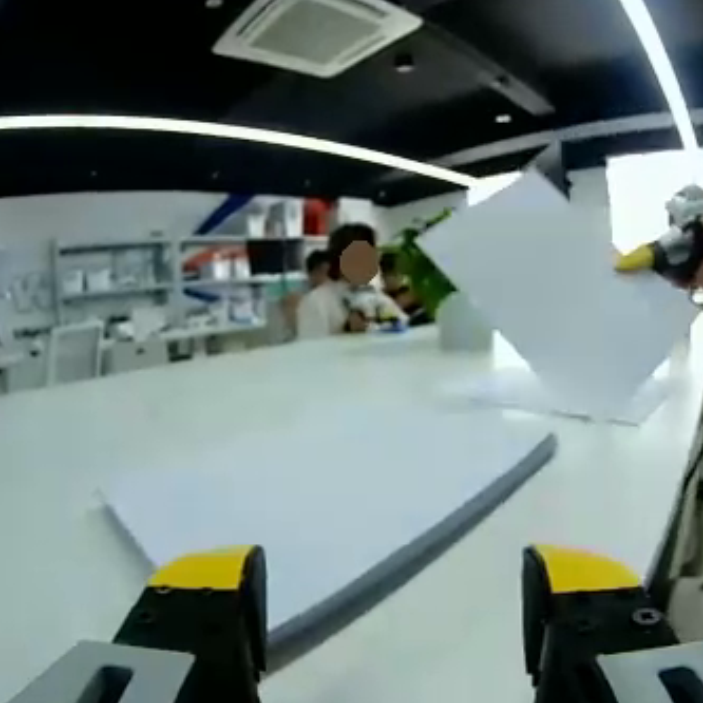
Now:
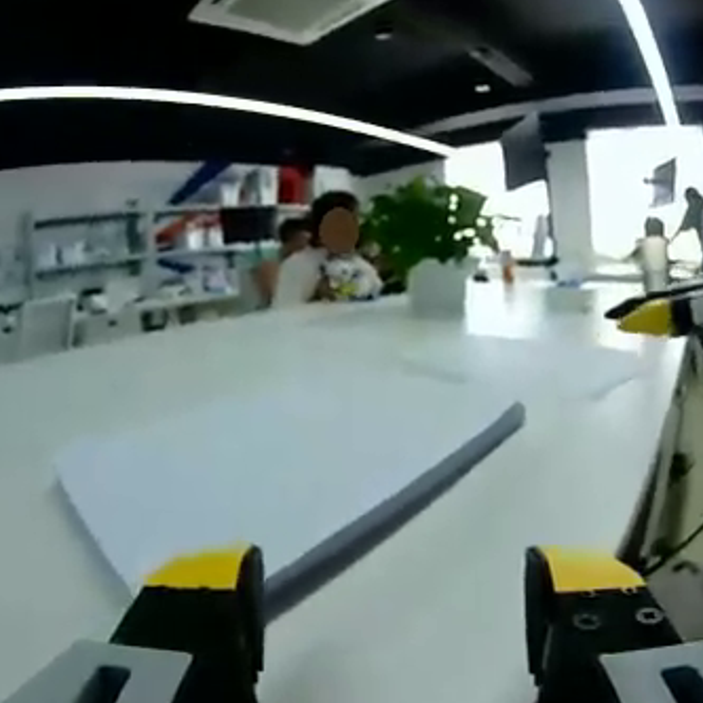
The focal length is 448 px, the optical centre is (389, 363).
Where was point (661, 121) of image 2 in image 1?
[680, 145]
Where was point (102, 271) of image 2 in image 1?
[128, 299]
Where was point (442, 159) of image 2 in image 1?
[464, 189]
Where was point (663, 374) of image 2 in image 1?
[689, 399]
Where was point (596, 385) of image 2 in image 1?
[623, 415]
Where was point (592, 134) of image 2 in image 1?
[612, 160]
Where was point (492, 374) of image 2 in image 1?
[523, 406]
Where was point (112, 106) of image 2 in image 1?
[138, 136]
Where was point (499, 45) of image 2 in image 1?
[518, 74]
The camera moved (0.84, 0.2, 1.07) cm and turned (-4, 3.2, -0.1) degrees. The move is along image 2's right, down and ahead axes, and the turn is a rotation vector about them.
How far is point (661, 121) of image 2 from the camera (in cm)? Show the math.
Same point in image 1: (680, 145)
Lens distortion: too large to triangulate
Depth ≈ 428.1 cm
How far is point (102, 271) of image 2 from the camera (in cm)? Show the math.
Same point in image 1: (128, 299)
Lens distortion: too large to triangulate
Depth ≈ 436.8 cm
